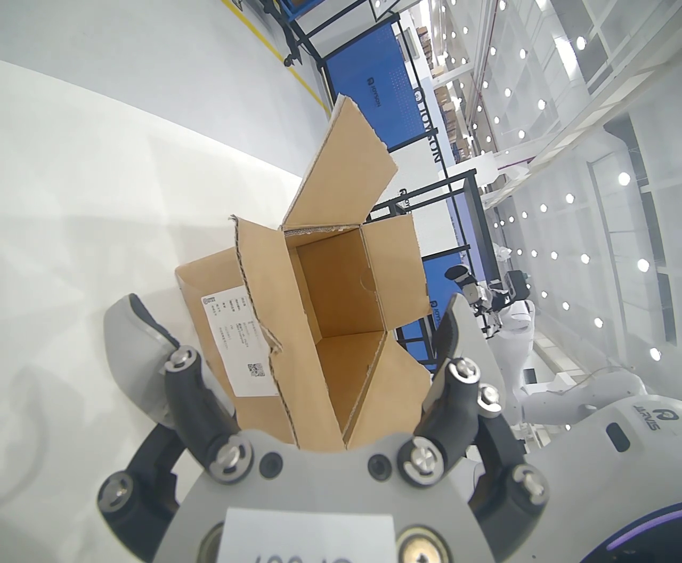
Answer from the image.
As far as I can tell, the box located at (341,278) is 54 centimetres from the camera.
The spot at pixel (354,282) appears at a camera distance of 53 centimetres.
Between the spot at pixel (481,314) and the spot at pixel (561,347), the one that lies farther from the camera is the spot at pixel (561,347).
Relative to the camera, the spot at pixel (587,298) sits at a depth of 432 centimetres.
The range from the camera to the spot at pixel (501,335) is 67 centimetres.
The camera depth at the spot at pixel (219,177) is 41 centimetres.
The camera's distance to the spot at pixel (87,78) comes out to 81 centimetres.
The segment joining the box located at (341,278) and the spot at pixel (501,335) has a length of 48 centimetres.
